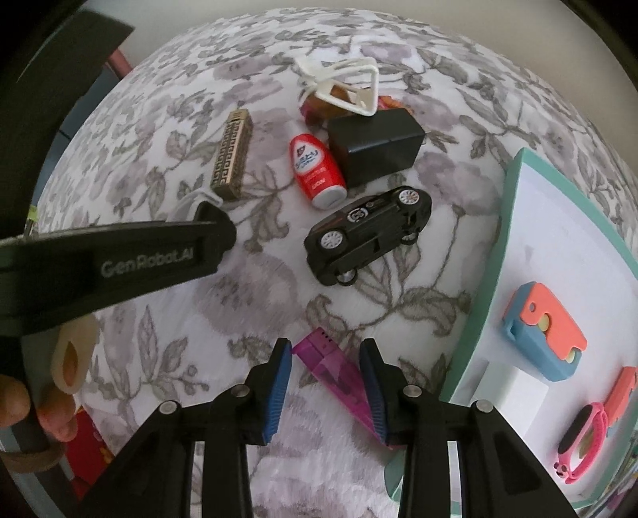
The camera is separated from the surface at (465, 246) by 13.4 cm.
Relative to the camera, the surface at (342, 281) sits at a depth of 13.4 cm.
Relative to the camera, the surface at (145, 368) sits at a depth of 14.3 cm.
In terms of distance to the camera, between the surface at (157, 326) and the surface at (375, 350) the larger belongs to the surface at (157, 326).
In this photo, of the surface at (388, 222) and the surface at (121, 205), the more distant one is the surface at (121, 205).
